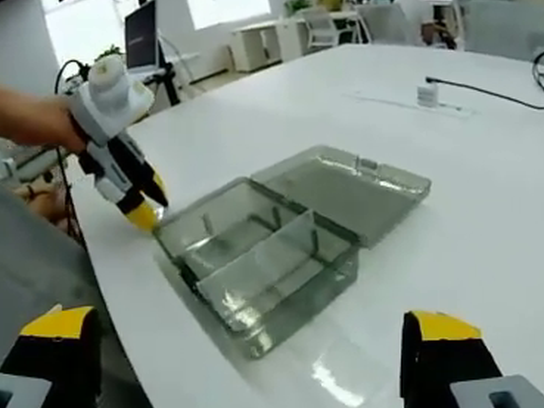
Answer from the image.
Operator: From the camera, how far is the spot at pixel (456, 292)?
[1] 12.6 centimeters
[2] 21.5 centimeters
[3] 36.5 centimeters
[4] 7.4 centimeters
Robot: 2
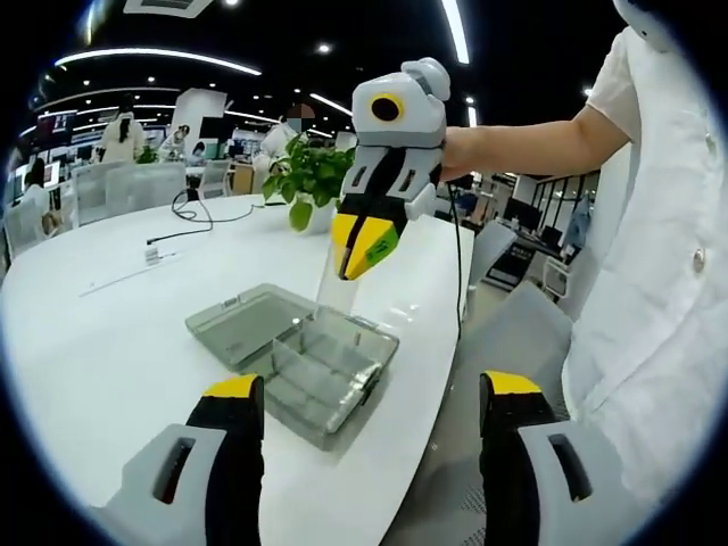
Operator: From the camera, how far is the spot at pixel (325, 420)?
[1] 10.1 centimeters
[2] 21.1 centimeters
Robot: 2
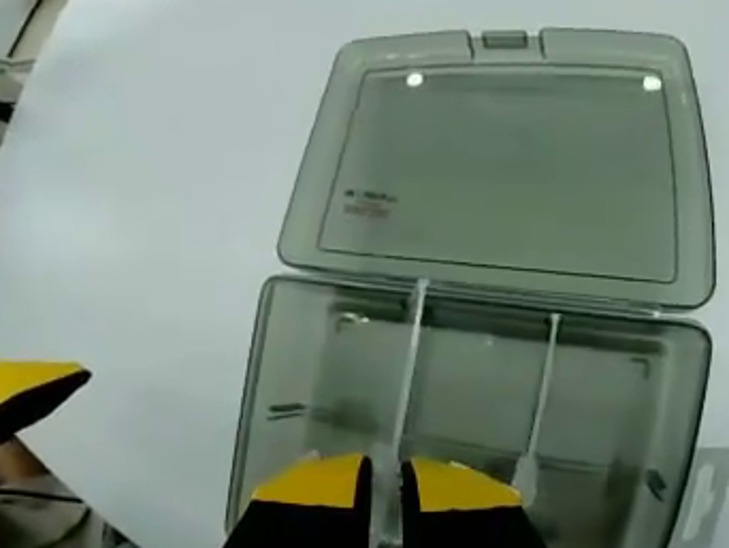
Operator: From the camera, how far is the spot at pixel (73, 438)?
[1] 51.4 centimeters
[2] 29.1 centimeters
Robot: 2
